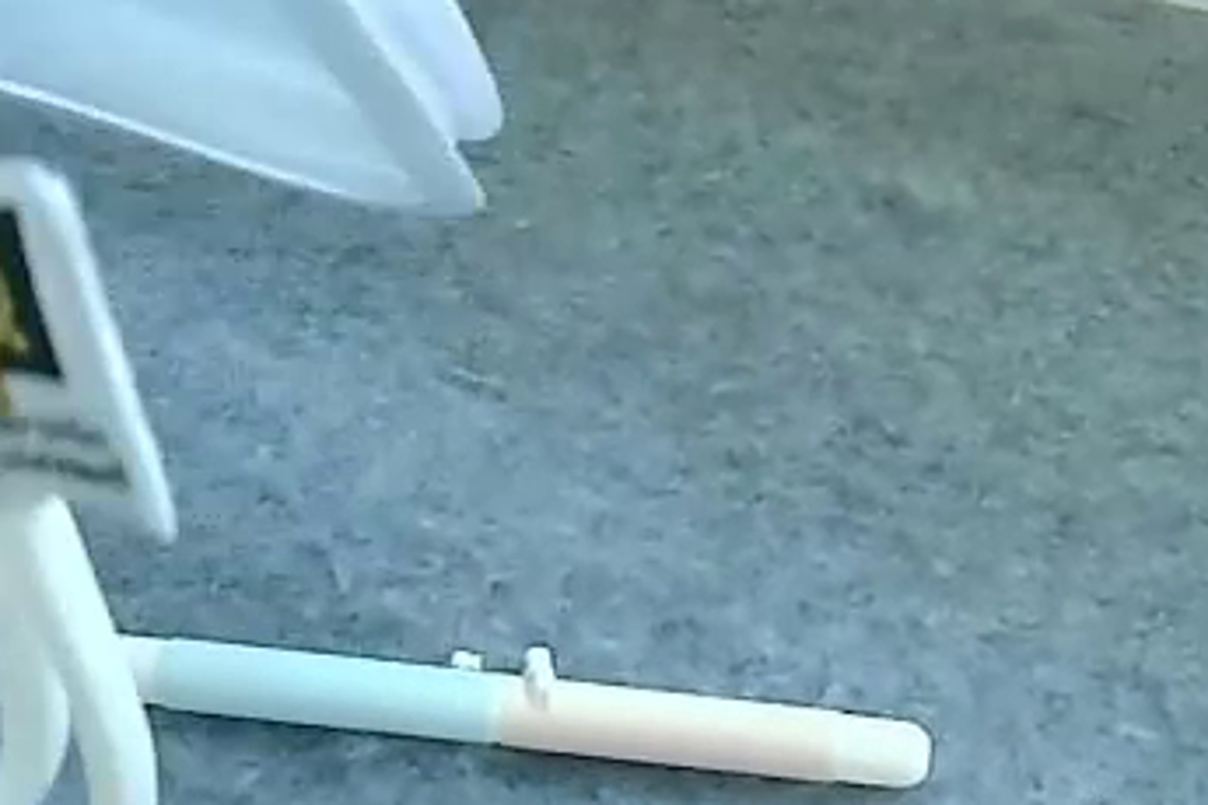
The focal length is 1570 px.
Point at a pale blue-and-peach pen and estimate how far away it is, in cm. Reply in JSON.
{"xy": [526, 715], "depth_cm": 26.0}
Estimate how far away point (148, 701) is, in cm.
26.3
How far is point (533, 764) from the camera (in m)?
0.26
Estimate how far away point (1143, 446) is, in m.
0.33
